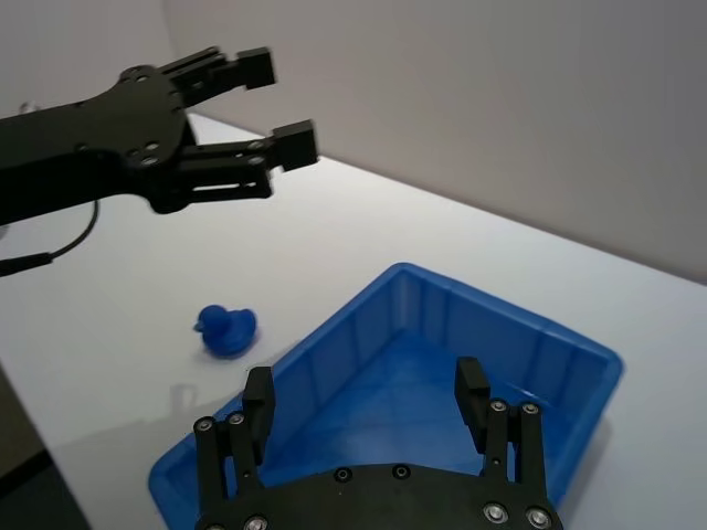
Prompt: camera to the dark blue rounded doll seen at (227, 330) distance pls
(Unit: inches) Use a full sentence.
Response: Along the camera's viewing axis, the dark blue rounded doll seen at (227, 330) is 15.0 inches out.

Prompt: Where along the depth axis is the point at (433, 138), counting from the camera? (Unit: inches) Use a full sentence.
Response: The point at (433, 138) lies at roughly 22.3 inches from the camera.

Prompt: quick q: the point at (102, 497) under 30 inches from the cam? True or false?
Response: True.

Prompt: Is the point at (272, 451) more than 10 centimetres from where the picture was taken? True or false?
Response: True.

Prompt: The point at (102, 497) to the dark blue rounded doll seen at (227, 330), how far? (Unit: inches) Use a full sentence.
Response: The vector from the point at (102, 497) to the dark blue rounded doll seen at (227, 330) has a length of 5.8 inches.

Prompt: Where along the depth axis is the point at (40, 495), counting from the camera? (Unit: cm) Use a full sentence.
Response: The point at (40, 495) is at a depth of 91.0 centimetres.

